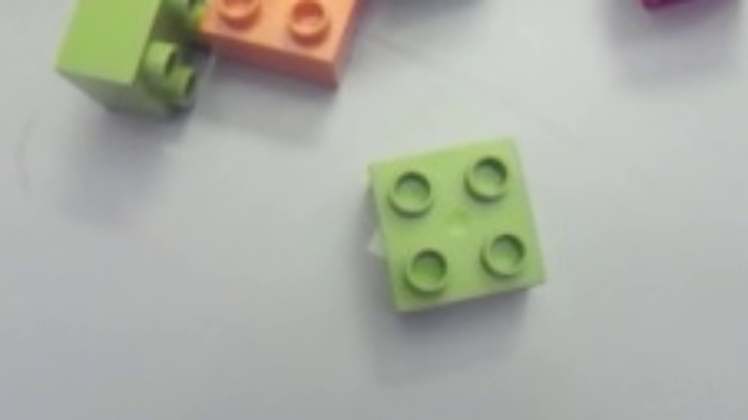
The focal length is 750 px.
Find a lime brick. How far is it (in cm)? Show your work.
Location: (451, 226)
Endpoints: (375, 241), (531, 210)
Span in pixels = sqrt((531 - 375)^2 + (241 - 210)^2) = 159 px
Real span: about 3.3 cm
Depth = focal length * real span / span in pixels = 750 * 3.3 / 159 = 15.6 cm
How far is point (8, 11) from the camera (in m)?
0.17
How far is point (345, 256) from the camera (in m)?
0.17
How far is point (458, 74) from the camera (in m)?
0.17
